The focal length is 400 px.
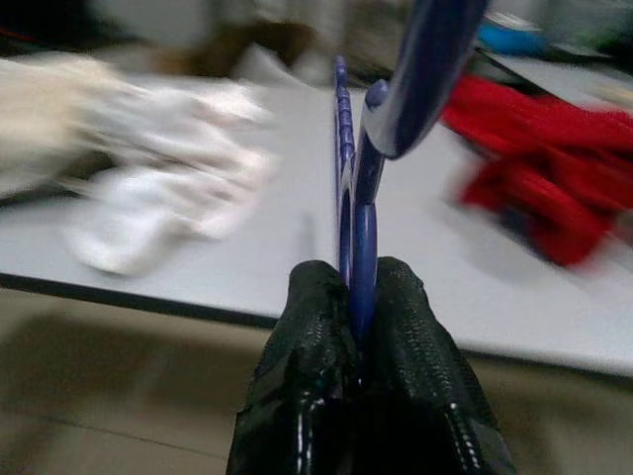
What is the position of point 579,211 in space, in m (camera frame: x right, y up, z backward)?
(0.220, 0.021, -0.334)

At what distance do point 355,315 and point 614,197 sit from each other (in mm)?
397

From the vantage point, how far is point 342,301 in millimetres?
75

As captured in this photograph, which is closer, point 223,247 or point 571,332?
point 571,332

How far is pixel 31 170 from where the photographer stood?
36.3 cm

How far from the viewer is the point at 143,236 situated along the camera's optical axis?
1.091 feet

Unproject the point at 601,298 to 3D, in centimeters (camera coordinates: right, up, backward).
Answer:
(21.5, -4.6, -30.1)

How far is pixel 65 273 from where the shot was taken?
29.2 cm

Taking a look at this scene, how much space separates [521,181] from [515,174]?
1.9cm

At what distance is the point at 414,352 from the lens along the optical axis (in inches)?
2.42

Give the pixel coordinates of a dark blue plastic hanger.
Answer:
(396,89)

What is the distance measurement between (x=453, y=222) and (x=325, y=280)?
0.337 meters

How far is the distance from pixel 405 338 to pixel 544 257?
33.1cm

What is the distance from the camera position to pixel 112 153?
0.381m

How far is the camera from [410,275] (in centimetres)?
8.1

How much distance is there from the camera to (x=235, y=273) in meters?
0.305

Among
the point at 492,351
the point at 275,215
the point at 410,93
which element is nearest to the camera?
the point at 410,93

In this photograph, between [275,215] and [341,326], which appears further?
[275,215]
